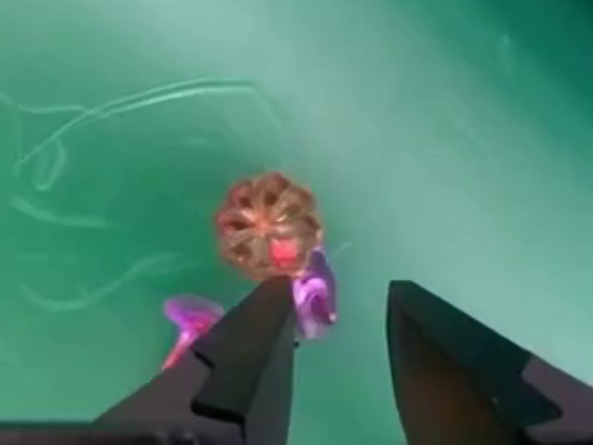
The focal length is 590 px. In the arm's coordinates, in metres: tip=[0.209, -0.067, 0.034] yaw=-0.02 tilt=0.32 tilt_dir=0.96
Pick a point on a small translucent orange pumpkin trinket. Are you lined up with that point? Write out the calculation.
Small translucent orange pumpkin trinket: pixel (255, 255)
Going straight down, the gripper lands at: (314, 270)
Error right in the image ≈ -0.014 m
Error up in the image ≈ 0.004 m
Image right, in the arm's axes = (cos(yaw), sin(yaw)) = (cos(-0.02), sin(-0.02)) = (1.000, -0.020)
Image up, in the arm's axes = (-sin(yaw), cos(yaw)) = (0.020, 1.000)
Move = error right * image right + error up * image up = -0.014 * (1.000, -0.020) + 0.004 * (0.020, 1.000) = (-0.014, 0.004) m
Target = tip + move = (0.209, -0.067) + (-0.014, 0.004) = (0.195, -0.063) m
Distance to move = sqrt((-0.014)^2 + 0.004^2) = 0.015 m
Lined up (within 0.02 m)? 0.015 < 0.02, so yes
